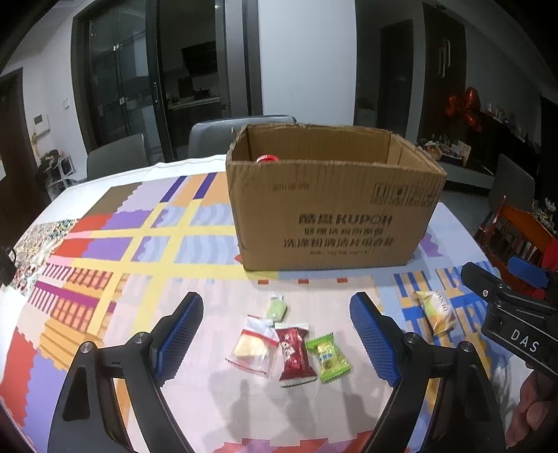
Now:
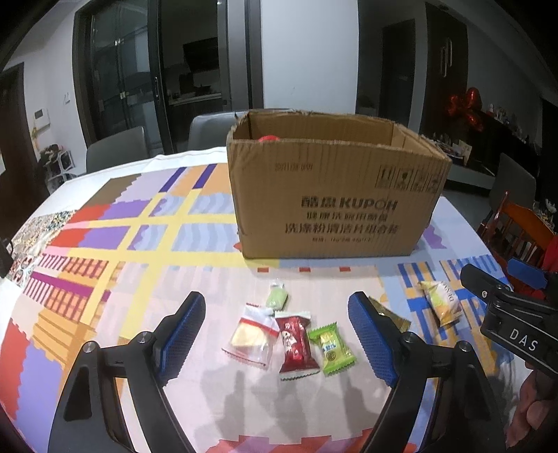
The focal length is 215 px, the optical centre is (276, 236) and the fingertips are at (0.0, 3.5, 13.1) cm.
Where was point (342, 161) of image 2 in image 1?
[338, 180]
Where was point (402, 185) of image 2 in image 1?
[397, 201]
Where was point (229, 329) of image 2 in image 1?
[231, 340]
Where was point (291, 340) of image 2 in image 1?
[290, 350]
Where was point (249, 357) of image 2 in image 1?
[251, 366]
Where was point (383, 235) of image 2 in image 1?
[379, 247]
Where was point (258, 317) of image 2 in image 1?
[259, 328]
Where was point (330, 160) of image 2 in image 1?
[326, 179]
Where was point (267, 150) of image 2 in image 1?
[265, 171]
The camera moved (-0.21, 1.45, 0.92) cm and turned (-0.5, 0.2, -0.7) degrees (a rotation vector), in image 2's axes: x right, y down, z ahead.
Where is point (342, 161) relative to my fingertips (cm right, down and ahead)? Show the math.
Same point in image 1: (338, 180)
Lens distortion: too large to triangulate
Depth ≈ 17.2 cm
Right of the camera ≈ 5.7 cm
Down from the camera ≈ -6.5 cm
From the fingertips = (right, down, depth) − fingertips = (5.7, -6.5, 17.2) − (0.0, 3.5, 13.1) = (5.7, -10.0, 4.1) cm
Would closing now pinch that exact spot? no
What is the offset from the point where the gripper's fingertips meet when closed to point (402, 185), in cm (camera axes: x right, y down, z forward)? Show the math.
Same point in image 1: (397, 201)
Lens distortion: too large to triangulate
Depth ≈ 18.3 cm
Right of the camera ≈ 12.5 cm
Down from the camera ≈ -5.1 cm
From the fingertips = (right, down, depth) − fingertips = (12.5, -5.1, 18.3) − (0.0, 3.5, 13.1) = (12.5, -8.6, 5.2) cm
Would closing now pinch that exact spot? no
